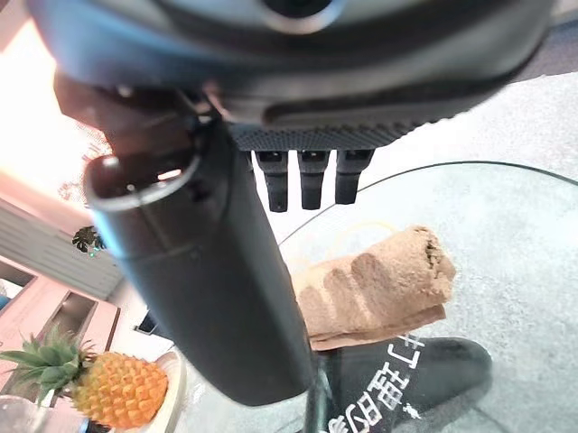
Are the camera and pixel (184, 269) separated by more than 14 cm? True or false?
False.
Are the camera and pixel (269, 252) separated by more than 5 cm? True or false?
True.
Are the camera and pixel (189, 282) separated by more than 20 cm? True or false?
False.
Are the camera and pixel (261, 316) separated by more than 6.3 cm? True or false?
True.
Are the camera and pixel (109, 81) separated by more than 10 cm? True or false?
False.
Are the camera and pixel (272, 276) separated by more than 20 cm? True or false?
False.
